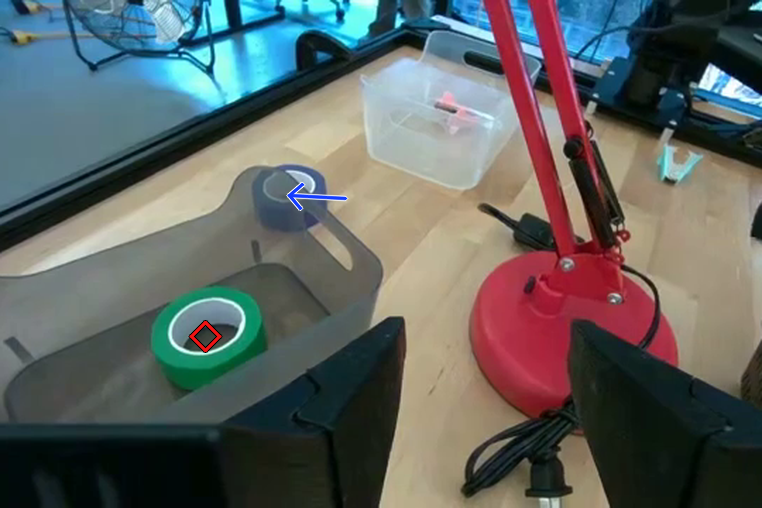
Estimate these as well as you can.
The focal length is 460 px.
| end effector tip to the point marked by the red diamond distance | 0.240 metres. |
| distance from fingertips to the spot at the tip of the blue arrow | 0.227 metres. |
